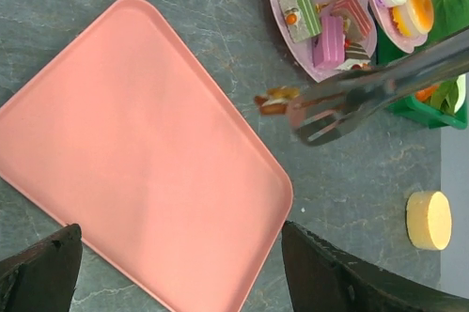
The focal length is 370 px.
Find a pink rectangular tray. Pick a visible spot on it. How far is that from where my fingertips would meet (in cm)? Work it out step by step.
Where the fingertips would meet: at (180, 235), depth ≈ 14.9 cm
Pink rectangular tray: at (124, 141), depth ≈ 34.7 cm
Ahead = object depth - fingertip depth = 34.7 - 14.9 = 19.8 cm
Right of the fingertips ≈ -5.5 cm
Down from the fingertips ≈ -6.3 cm
Distance = sqrt(ahead^2 + right^2 + down^2) = sqrt(19.8^2 + (-5.5)^2 + (-6.3)^2) = 21.5 cm
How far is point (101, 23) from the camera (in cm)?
33.7
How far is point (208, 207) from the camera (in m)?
0.400
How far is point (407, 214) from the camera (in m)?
0.676
